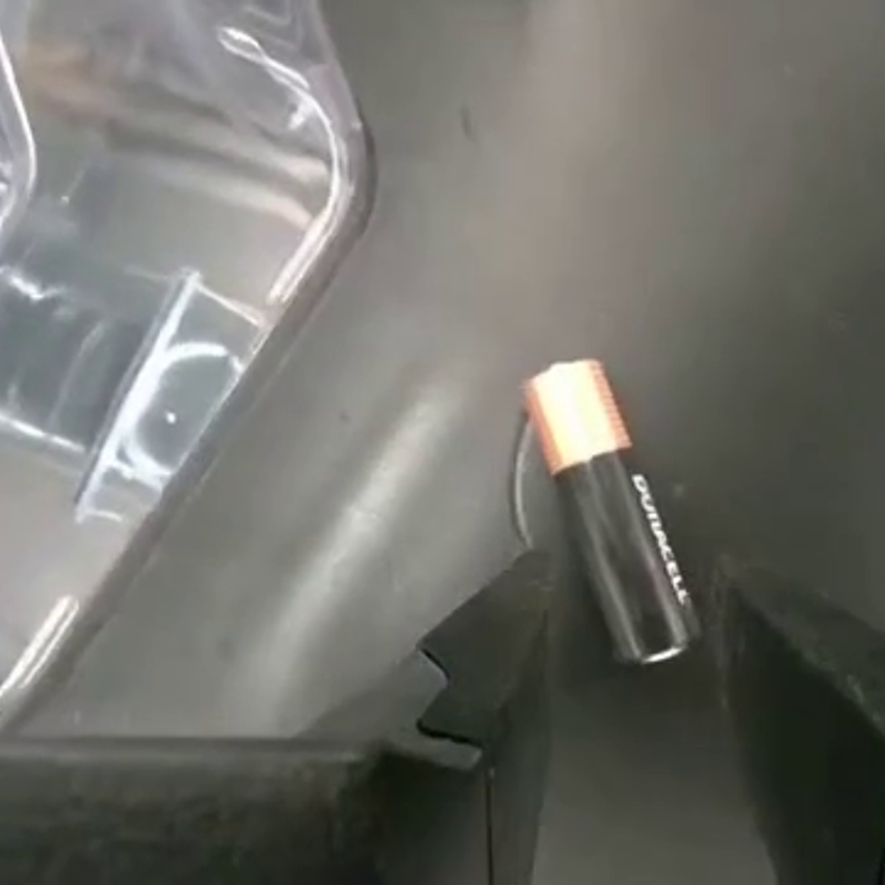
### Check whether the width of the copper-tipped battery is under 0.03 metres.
yes

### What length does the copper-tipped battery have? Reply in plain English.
around 0.051 metres

